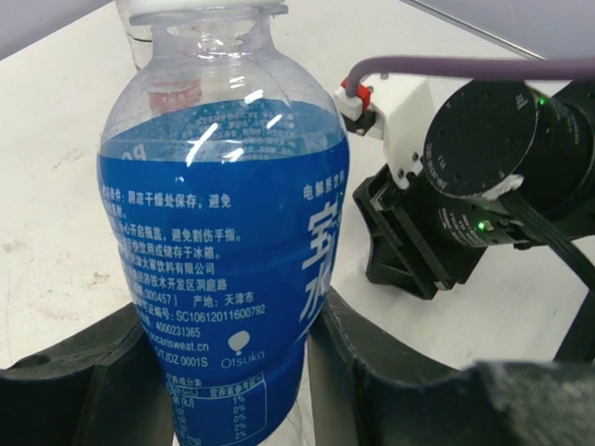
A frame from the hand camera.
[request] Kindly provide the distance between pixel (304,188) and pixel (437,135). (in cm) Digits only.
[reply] 15.3
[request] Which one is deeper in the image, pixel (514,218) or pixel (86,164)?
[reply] pixel (86,164)
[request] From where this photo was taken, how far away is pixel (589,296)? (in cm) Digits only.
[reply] 42.3
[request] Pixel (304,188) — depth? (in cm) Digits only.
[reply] 7.9
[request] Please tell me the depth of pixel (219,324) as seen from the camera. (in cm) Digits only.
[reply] 8.4
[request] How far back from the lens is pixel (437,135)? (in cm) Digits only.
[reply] 21.3
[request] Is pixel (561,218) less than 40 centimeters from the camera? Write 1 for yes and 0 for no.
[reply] 1
